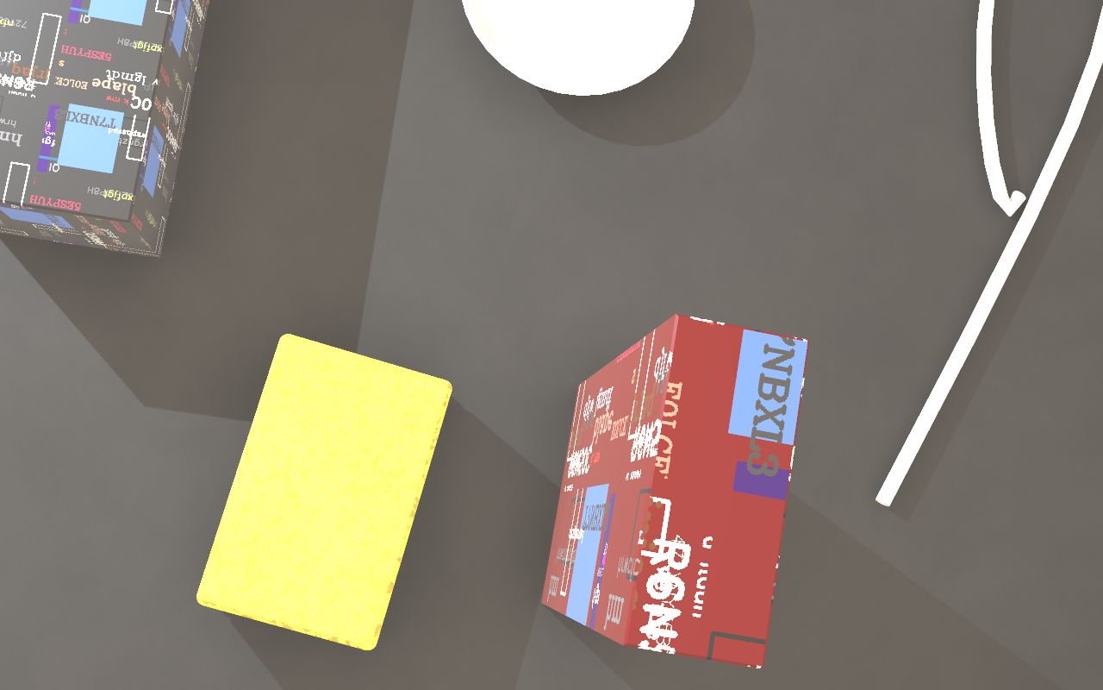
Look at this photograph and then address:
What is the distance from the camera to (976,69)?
1.939ft

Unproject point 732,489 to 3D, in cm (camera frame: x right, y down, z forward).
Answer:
(5.2, 4.1, 35.4)

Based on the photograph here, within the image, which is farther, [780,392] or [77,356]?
[77,356]

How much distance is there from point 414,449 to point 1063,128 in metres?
0.35

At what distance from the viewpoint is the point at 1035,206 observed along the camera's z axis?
1.904ft

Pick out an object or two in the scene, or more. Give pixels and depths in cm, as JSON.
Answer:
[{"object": "box", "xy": [680, 491], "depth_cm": 35.2}]

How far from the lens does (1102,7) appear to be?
1.984 feet

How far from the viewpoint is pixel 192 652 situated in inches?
20.10

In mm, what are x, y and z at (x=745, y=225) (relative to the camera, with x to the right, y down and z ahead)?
(89, -55, 568)

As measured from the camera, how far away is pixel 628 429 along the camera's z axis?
401 mm

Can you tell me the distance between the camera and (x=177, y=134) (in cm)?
52.8

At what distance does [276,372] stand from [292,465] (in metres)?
0.04

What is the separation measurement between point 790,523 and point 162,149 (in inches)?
12.31

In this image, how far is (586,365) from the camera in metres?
0.55

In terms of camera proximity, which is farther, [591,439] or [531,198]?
[531,198]

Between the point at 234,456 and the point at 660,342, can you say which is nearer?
the point at 660,342

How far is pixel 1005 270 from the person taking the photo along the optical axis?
574mm

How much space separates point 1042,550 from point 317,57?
39.7 centimetres
